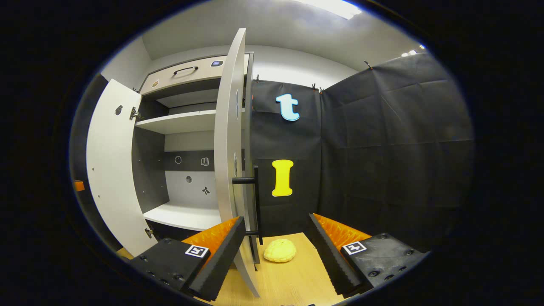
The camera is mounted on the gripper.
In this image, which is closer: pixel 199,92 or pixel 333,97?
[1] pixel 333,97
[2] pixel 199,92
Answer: [2] pixel 199,92
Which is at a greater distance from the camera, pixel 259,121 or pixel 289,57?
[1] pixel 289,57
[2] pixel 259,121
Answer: [1] pixel 289,57
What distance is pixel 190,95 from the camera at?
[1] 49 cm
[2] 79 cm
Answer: [1] 49 cm
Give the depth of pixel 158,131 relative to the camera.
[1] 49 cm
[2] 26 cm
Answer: [1] 49 cm
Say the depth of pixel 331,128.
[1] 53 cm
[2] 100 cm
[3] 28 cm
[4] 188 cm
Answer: [2] 100 cm
